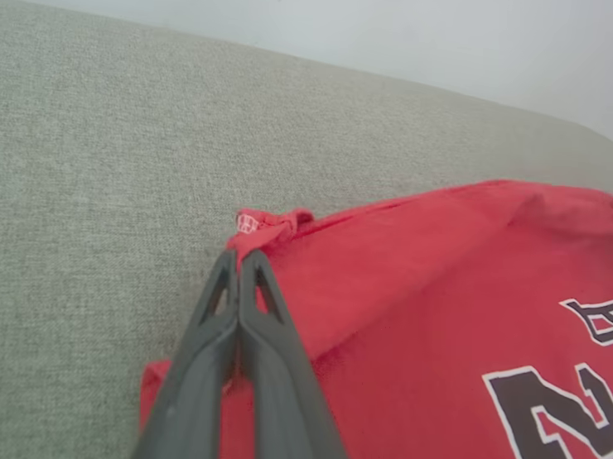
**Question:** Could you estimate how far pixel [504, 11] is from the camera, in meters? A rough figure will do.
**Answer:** 0.56 m

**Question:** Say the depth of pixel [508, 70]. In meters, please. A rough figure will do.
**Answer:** 0.65 m

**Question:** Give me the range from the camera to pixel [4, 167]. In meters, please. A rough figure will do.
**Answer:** 0.14 m

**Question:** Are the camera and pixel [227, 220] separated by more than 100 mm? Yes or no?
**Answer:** yes

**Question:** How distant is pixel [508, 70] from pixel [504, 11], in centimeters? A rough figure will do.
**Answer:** 10 cm

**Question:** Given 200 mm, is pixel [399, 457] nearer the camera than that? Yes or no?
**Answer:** yes

